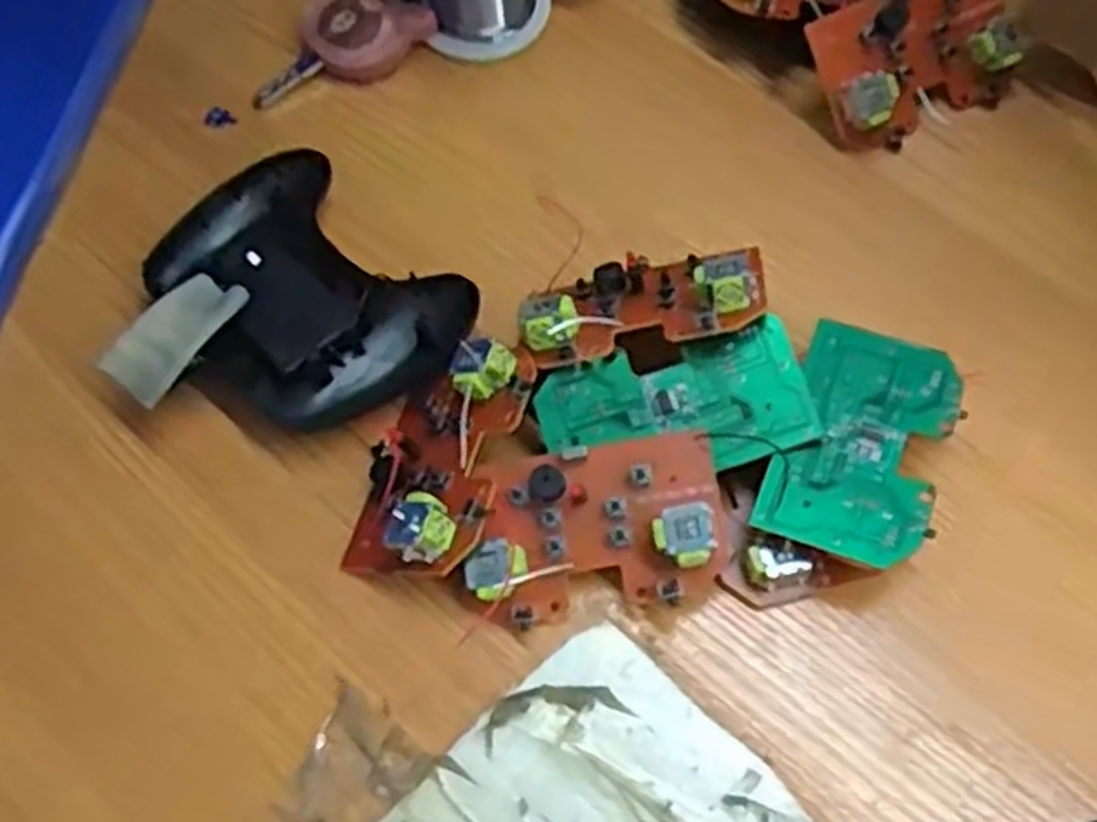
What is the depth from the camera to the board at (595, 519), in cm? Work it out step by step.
Edges: (460, 563), (726, 521)
Physical span across the line of sight ≈ 9.1 cm
Apparent span = √((726 - 460)² + (563 - 521)²) = 269 px
Focal length ≈ 1040 px
Depth = focal length · physical span / apparent span = 1040 · 9.1 / 269 = 35.2 cm
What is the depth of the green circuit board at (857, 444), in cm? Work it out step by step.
Edges: (903, 339), (829, 556)
Physical span across the line of sight ≈ 7.9 cm
Apparent span = √((903 - 829)² + (556 - 339)²) = 229 px
Depth = focal length · physical span / apparent span = 1040 · 7.9 / 229 = 35.9 cm
